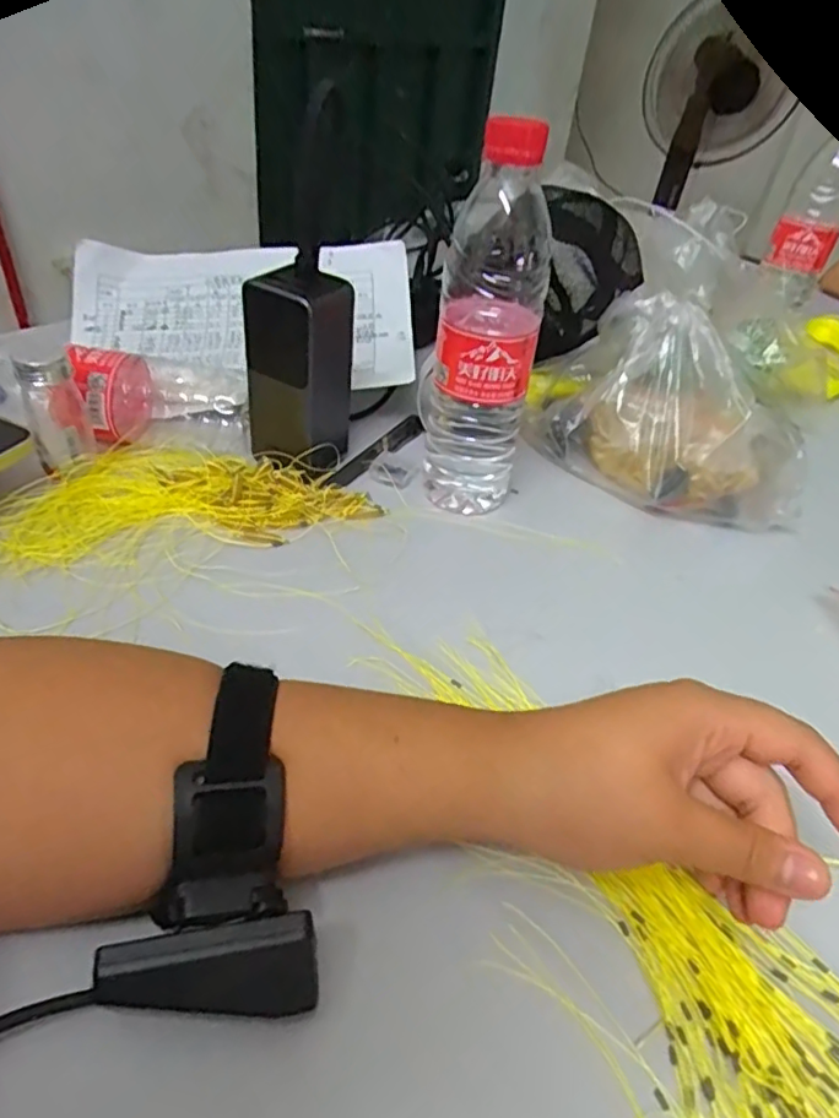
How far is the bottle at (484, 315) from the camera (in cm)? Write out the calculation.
Opposite edges: (524, 116), (446, 511)
Actual span ≈ 24.6 cm
Span in the image = √((524 - 446)² + (511 - 116)²) = 403 px
Focal length ≈ 690 px
Distance = focal length · actual span / span in the image = 690 · 24.6 / 403 = 42.1 cm
